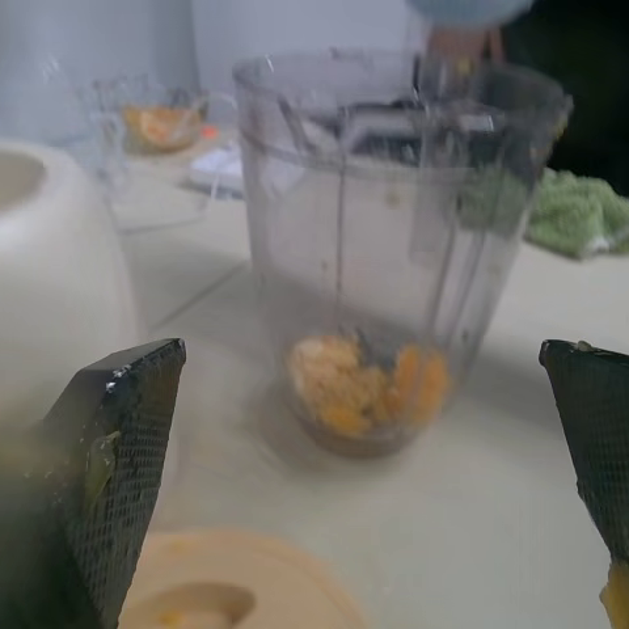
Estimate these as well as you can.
Measured across, the blender jar comes to 0.109m.
The blender jar appears at a camera distance of 0.161m.
The maximum extent of the blender jar is roughly 0.187m.
The estimated distance from the blender jar seen at [392, 164] to the fluffy green cloth seen at [582, 219] is 0.408m.
